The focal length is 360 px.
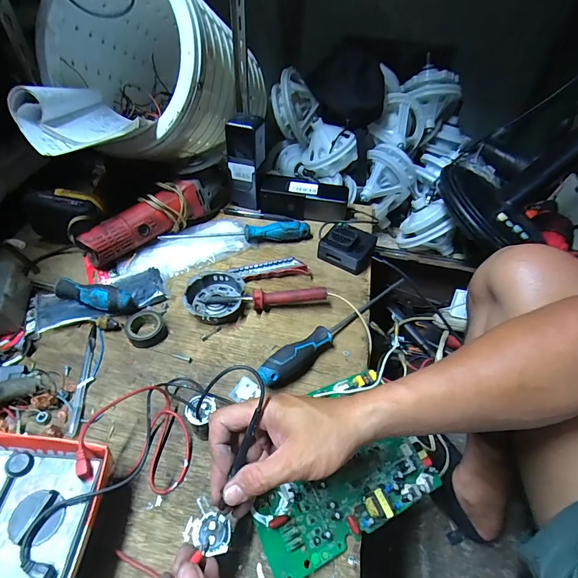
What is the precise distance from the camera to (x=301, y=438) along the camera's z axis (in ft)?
0.971

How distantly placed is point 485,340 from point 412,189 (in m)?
0.573

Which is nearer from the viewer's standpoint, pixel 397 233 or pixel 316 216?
pixel 316 216

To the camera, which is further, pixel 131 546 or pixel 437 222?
pixel 437 222

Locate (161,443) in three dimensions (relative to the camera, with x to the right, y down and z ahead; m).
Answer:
(-0.142, 0.173, 0.406)

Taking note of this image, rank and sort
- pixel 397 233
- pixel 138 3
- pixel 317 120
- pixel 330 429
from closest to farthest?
pixel 330 429 < pixel 138 3 < pixel 317 120 < pixel 397 233

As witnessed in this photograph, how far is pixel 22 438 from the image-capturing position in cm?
33.4

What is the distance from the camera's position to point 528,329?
328 mm

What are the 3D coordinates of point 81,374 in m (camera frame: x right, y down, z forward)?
(-0.257, 0.106, 0.449)

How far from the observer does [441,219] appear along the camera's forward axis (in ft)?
2.504

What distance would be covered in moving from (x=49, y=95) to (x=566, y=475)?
0.792 metres

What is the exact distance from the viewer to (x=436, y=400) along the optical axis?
31.7 cm

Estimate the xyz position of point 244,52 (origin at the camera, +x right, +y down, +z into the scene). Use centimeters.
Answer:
(-7.3, -39.1, 60.0)

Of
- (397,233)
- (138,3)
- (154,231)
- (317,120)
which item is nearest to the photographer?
(154,231)

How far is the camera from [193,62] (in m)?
0.499

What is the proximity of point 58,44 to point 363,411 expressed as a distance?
0.711 metres

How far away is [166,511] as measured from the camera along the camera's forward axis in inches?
14.30

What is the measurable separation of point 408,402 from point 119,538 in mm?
300

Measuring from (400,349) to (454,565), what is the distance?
0.382 m

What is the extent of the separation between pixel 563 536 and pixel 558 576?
0.131 ft

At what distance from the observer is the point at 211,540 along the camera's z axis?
307mm

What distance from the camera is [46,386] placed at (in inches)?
17.05

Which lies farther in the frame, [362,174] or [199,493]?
[362,174]
